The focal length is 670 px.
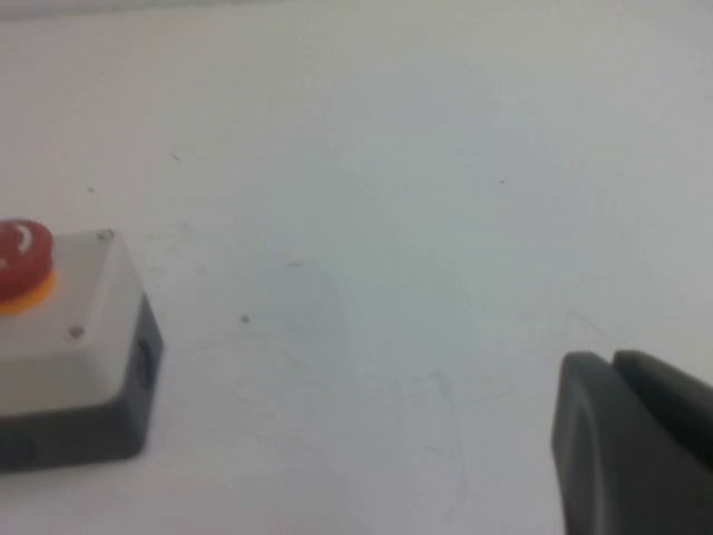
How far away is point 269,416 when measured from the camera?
0.29 m

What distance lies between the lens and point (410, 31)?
63.5 centimetres

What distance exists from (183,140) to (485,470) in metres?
0.34

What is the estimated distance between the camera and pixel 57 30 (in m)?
0.71

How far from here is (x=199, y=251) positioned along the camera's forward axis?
1.287ft

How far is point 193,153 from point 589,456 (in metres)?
0.46

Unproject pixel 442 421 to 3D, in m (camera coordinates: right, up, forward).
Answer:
(0.040, -0.062, 0.282)

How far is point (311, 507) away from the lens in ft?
0.85

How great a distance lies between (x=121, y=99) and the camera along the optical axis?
566 mm

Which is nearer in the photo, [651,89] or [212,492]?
[212,492]

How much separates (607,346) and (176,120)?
1.206ft

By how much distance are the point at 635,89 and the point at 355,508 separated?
394mm

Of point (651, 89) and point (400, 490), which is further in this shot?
point (651, 89)

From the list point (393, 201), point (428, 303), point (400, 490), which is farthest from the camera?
point (393, 201)

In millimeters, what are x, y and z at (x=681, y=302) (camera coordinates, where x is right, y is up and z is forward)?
(158, -13, 322)

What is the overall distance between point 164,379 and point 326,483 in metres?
0.10

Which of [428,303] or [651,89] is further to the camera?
[651,89]

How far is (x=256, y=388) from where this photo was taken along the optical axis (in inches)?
12.10

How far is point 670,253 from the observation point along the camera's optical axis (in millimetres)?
351

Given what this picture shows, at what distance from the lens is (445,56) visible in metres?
0.58

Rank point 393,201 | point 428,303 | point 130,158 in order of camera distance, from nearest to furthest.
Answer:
point 428,303
point 393,201
point 130,158

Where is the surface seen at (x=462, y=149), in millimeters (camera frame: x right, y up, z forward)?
(78, 85, 456)
